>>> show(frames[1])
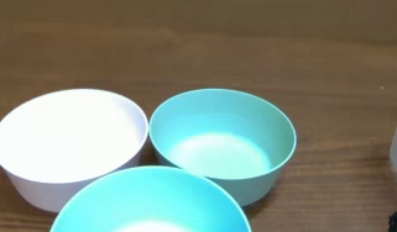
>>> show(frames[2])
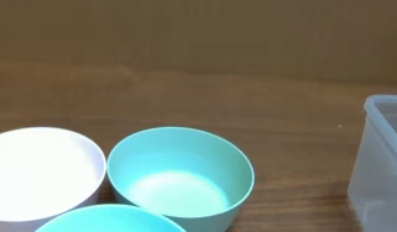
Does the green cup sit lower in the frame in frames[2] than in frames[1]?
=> yes
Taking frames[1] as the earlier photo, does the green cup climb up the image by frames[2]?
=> no
